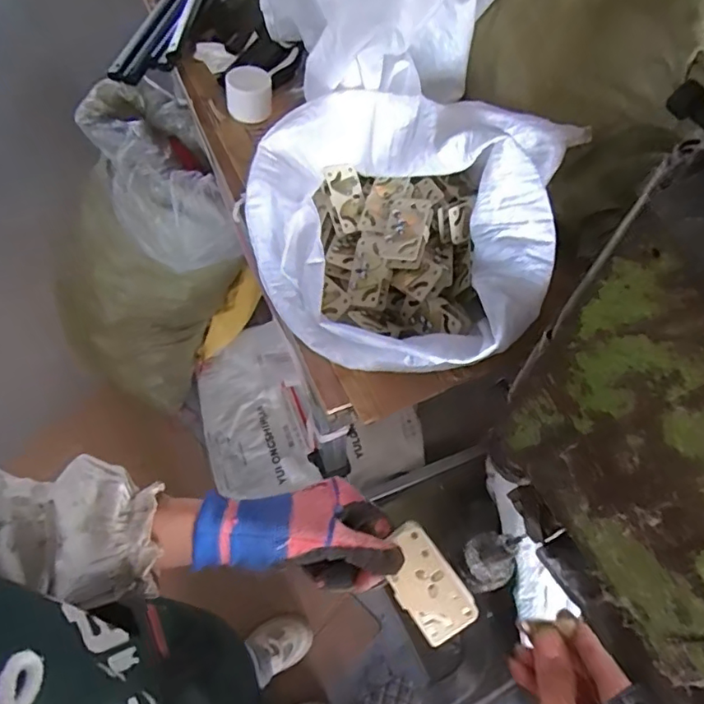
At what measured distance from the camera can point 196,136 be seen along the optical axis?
1.188m

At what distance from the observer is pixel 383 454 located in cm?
144.1

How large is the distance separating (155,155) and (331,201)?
71.0 centimetres

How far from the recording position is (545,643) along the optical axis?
0.329m

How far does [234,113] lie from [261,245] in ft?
1.181

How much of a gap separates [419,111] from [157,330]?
3.130ft

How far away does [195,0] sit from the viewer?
34.29 inches

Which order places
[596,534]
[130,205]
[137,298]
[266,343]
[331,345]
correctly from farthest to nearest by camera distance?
[266,343]
[137,298]
[130,205]
[331,345]
[596,534]

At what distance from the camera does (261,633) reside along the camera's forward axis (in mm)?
1207

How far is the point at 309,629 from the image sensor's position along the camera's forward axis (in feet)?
4.139

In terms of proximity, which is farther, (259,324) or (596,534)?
(259,324)

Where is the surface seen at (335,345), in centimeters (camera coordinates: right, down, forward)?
(-1.7, -0.6, 56.1)

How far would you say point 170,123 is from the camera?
47.79 inches

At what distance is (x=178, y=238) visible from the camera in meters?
1.170

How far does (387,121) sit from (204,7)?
503 mm

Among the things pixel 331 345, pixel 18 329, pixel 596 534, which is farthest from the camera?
pixel 18 329

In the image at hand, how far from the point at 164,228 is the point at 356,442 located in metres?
0.713

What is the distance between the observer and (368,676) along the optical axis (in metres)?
1.183

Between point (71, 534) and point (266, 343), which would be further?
point (266, 343)

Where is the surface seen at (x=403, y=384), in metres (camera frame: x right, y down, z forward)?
(0.057, 0.036, 0.611)

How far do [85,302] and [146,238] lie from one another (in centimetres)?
31.0

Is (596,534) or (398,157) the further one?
(398,157)

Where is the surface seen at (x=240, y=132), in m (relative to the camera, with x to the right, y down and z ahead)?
(-0.164, -0.323, 0.811)
